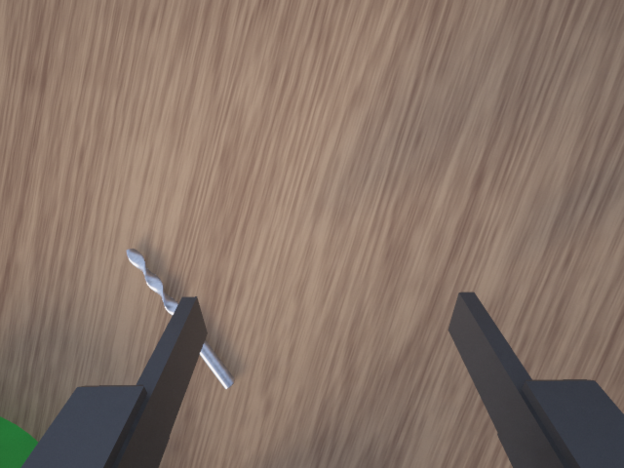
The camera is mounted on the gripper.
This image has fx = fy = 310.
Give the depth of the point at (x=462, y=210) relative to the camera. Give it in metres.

~0.116 m

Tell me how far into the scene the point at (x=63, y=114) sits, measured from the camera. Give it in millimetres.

~138 mm

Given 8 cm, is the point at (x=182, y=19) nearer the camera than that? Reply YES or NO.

NO

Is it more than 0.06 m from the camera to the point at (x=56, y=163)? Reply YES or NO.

YES

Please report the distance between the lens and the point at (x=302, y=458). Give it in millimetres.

~135 mm

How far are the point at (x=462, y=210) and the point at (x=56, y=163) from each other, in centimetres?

~17.6 cm

